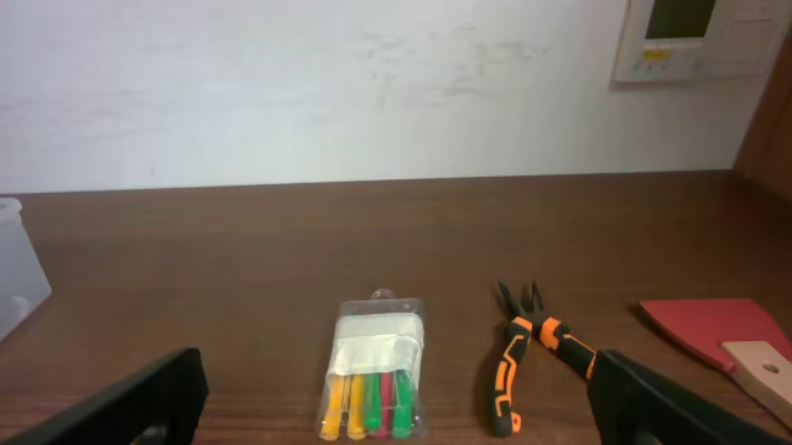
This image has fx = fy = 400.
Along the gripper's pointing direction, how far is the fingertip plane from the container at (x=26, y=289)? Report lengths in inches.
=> 9.2 in
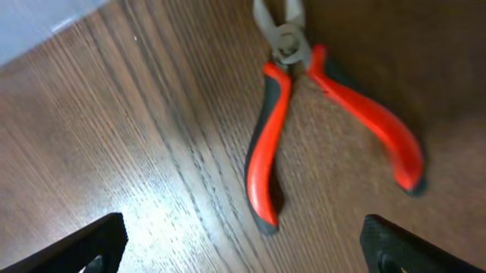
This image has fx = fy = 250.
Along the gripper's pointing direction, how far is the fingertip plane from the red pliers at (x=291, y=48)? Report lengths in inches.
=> 1.4 in
